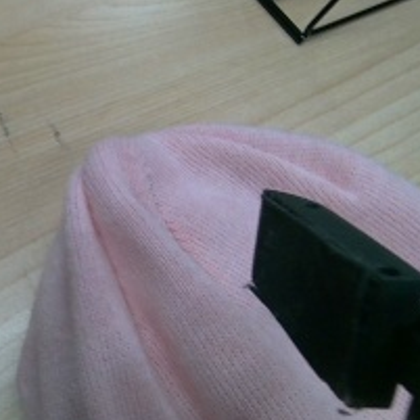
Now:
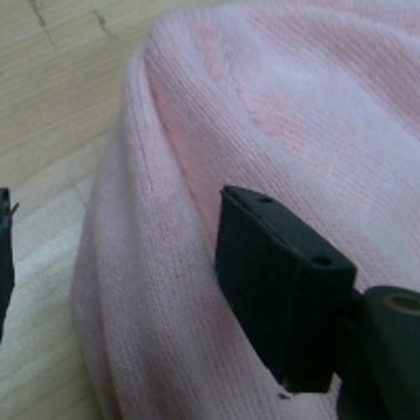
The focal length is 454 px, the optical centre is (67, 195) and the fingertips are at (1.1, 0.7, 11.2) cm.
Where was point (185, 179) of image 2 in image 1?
[115, 275]
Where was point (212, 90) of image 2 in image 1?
[133, 206]
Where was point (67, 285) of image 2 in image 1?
[15, 365]
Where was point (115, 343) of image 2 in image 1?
[51, 419]
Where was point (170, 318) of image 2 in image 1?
[97, 396]
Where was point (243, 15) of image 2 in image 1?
[163, 142]
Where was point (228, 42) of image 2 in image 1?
[149, 165]
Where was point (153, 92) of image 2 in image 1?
[89, 205]
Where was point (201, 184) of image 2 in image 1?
[128, 280]
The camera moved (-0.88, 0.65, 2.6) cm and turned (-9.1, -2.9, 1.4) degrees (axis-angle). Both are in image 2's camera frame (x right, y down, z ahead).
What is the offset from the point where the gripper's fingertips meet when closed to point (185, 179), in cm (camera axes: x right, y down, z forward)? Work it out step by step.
In image 1: (115, 275)
Lens distortion: small
With the camera's turn undone = (115, 275) rotated by (9.1, 2.9, -1.4) degrees = (139, 201)
Parallax in x = 139 - 185 = -46 px
Pixels from centre = 139 - 67 = 72 px
Depth = (focal length * move right - pixels from centre * move ahead) / parallax = (454 * (-0.88) - 72 * 2.6) / (-46) = (-399.52 - 187.2) / (-46) = -586.72 / (-46) = 12.8 cm
Right of the camera = (x - centre x) * depth / focal length = (185 - 67) * 12.8 / 454 = 3.3 cm
Down from the camera = (y - centre y) * depth / focal length = (179 - 195) * 12.8 / 454 = -0.5 cm
From the fingertips = (right, down, depth) - fingertips = (3.3, -0.5, 12.8) - (1.1, 0.7, 11.2) = (2.2, -1.2, 1.6) cm
If I closed now, would that point be between the fingertips? no
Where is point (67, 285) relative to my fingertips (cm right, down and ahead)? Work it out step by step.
In image 1: (15, 365)
Lens distortion: small
With the camera's turn undone = (15, 365) rotated by (9.1, 2.9, -1.4) degrees = (43, 287)
Parallax in x = 43 - 67 = -24 px
Pixels from centre = 43 - 67 = -24 px
Depth = (focal length * move right - pixels from centre * move ahead) / parallax = (454 * (-0.88) - (-24) * 2.6) / (-24) = (-399.52 - (-62.4)) / (-24) = -337.12 / (-24) = 14.0 cm
Right of the camera = (x - centre x) * depth / focal length = (67 - 67) * 14.0 / 454 = 0.0 cm
Down from the camera = (y - centre y) * depth / focal length = (285 - 195) * 14.0 / 454 = 2.8 cm
From the fingertips = (right, down, depth) - fingertips = (0.0, 2.8, 14.0) - (1.1, 0.7, 11.2) = (-1.1, 2.1, 2.8) cm
If I closed now, would that point be between the fingertips? no
